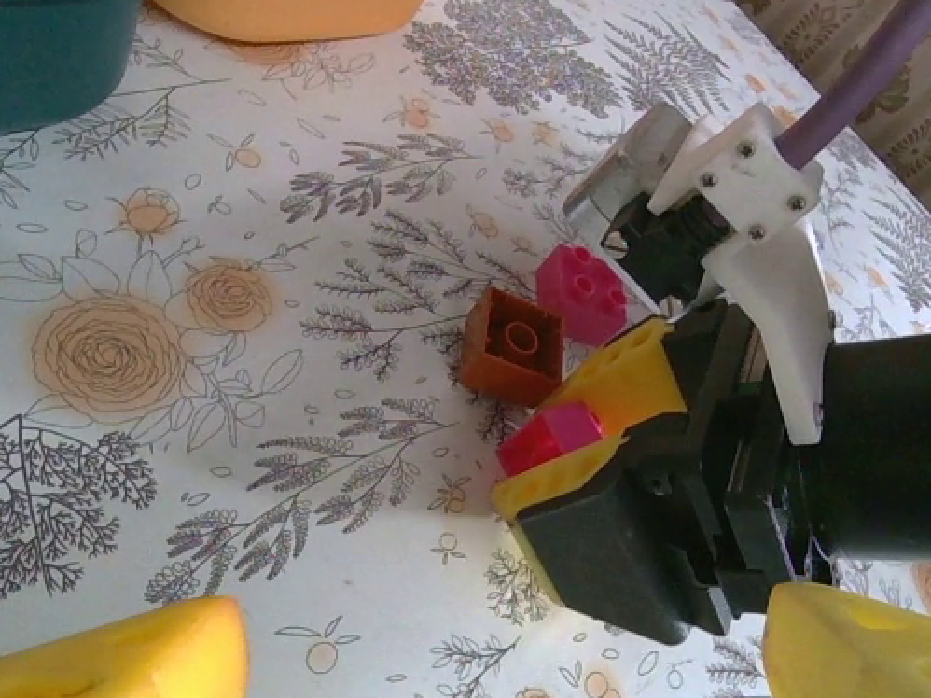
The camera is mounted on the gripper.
the brown-orange lego near (512,361) breadth: 36 mm
Euclidean the brown-orange lego near (512,361)–the magenta brick near (562,430): 35 mm
nearer to lens (the teal tub / the brown-orange lego near (512,361)): the teal tub
camera depth of the magenta brick near (562,430): 233 mm
